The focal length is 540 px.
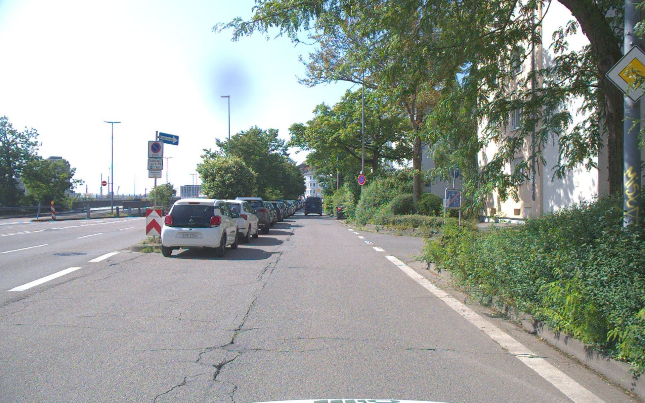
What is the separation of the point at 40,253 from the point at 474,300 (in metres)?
12.6

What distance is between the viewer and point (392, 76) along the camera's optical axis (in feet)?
36.0

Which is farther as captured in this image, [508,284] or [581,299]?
[508,284]

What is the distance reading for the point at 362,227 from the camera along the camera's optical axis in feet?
98.4

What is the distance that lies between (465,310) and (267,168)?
4422 centimetres

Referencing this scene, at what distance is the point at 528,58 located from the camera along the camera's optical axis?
8327mm

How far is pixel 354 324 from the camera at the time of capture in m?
6.74

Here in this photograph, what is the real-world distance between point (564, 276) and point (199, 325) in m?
4.29

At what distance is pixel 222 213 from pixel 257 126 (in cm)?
4091

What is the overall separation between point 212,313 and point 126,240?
1407 centimetres

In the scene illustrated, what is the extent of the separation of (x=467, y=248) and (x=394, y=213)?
719 inches

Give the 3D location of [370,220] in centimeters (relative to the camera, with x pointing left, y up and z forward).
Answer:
(-232, -116, 2990)

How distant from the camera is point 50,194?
214 feet

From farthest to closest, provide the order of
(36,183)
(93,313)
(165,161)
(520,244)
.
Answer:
(36,183)
(165,161)
(520,244)
(93,313)

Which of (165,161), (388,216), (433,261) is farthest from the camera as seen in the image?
(388,216)

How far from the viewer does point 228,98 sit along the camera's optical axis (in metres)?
47.9

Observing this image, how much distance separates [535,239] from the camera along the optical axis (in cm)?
712

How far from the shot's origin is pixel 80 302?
799 centimetres

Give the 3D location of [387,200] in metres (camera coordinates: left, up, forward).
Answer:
(-3.33, -0.12, 30.48)

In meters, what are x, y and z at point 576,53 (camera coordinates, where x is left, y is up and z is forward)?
(-4.51, 2.49, 9.81)

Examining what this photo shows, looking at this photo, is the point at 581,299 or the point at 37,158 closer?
the point at 581,299

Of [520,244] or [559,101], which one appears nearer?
[559,101]

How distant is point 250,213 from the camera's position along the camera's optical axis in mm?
19564
